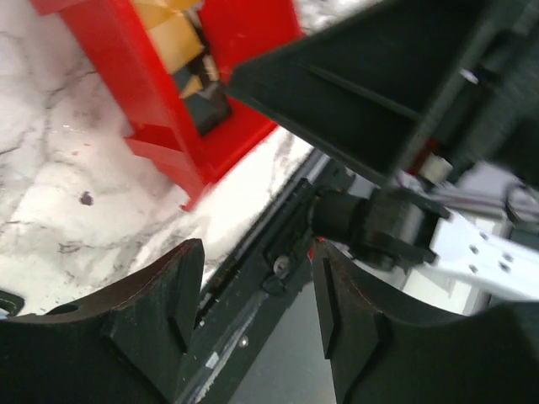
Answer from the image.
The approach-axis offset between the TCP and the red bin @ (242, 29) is 6.5 in.
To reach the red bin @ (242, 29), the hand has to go left.
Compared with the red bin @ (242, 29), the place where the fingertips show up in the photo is lower.
